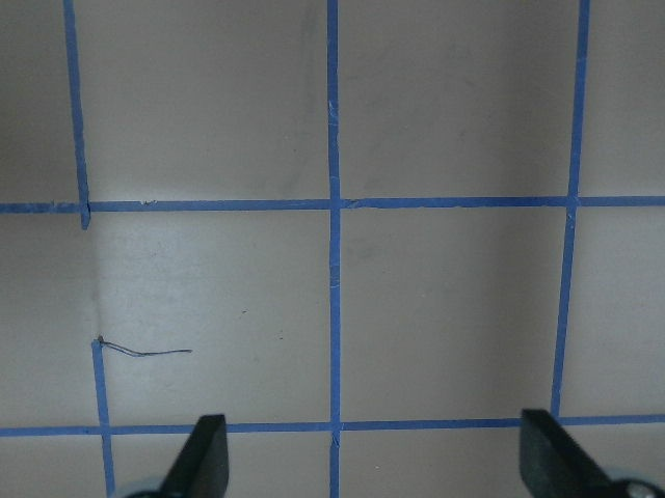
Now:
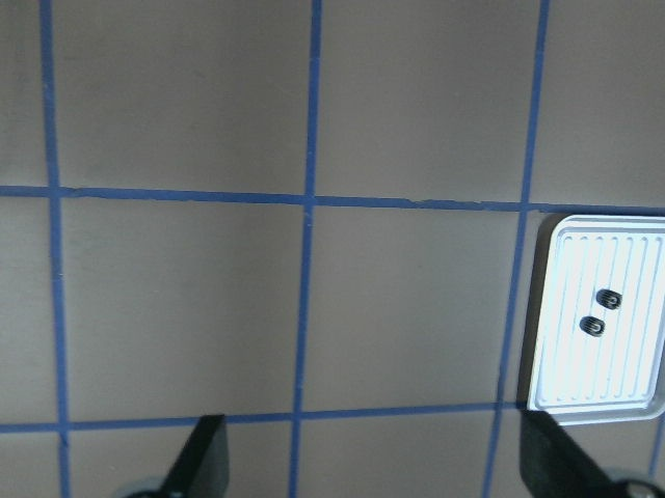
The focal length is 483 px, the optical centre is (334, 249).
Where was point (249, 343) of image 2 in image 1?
[509, 347]
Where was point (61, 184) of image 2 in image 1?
[342, 196]
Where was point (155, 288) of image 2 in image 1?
[421, 293]
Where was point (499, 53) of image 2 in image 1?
out of view
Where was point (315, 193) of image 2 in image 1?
[579, 194]
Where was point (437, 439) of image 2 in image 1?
out of view
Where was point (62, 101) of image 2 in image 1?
[346, 119]
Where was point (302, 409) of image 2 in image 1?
[560, 414]
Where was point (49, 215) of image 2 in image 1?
[330, 226]
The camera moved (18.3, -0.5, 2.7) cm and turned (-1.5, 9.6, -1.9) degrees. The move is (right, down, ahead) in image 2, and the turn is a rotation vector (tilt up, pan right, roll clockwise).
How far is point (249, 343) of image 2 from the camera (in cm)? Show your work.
Match in image 1: (509, 347)
Lens distortion: small
Corrected for the turn = (509, 347) rotated by (1.5, -9.6, 1.9) degrees = (418, 334)
Shift in x = 418 - 249 = 169 px
Pixels from centre = 418 - 334 = 84 px
Depth = (focal length * move right - pixels from centre * move ahead) / shift = (483 * 18.3 - 84 * 2.7) / 169 = (8838.9 - 226.8) / 169 = 8612.1 / 169 = 51.0 cm
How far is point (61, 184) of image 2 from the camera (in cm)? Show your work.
Match in image 1: (342, 196)
Lens distortion: small
Corrected for the turn = (342, 196) rotated by (1.5, -9.6, 1.9) degrees = (262, 181)
Shift in x = 262 - 61 = 201 px
Pixels from centre = 262 - 334 = -72 px
Depth = (focal length * move right - pixels from centre * move ahead) / shift = (483 * 18.3 - (-72) * 2.7) / 201 = (8838.9 - (-194.4)) / 201 = 9033.3 / 201 = 44.9 cm
